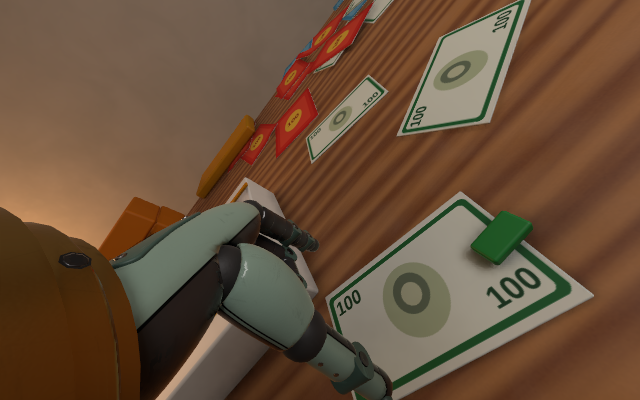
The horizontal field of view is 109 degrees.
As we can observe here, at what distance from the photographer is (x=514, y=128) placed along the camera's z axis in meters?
0.251

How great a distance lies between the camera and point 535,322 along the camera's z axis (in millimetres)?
170

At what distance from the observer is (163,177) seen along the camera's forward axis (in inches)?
68.00

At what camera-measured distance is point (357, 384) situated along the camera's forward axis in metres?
0.091

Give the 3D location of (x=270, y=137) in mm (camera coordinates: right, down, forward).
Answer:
(-190, -240, 884)

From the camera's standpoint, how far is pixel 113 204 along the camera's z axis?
5.536 feet

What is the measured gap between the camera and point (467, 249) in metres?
0.225

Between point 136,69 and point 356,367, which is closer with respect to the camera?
point 356,367

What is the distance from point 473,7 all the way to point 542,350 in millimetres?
507

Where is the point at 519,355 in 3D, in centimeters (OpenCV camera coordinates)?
(14.8, 11.5, 17.0)

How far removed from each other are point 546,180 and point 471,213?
0.065 m

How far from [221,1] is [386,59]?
1466mm

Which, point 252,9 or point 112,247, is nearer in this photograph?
point 112,247

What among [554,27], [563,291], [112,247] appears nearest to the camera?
[563,291]

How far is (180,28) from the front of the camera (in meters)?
1.397

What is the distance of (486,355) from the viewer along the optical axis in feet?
0.599

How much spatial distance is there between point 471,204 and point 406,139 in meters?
0.156

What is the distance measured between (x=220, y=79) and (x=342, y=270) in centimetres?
172.0

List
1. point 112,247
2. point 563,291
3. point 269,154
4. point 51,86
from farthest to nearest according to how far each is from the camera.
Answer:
point 51,86
point 112,247
point 269,154
point 563,291

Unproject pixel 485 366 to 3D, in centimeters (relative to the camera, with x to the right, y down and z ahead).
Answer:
(13.0, 13.0, 18.0)

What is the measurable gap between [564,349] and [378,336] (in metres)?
0.144

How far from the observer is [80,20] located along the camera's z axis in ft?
4.072

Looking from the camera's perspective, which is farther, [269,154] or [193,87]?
[193,87]
